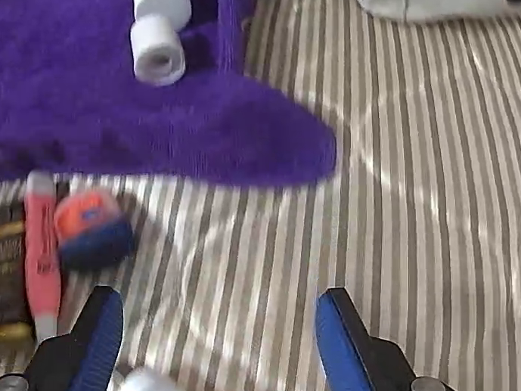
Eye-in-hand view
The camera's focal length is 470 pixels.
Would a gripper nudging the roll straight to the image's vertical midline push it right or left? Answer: Right.
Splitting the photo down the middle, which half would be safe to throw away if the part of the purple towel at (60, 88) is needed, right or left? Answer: Right.
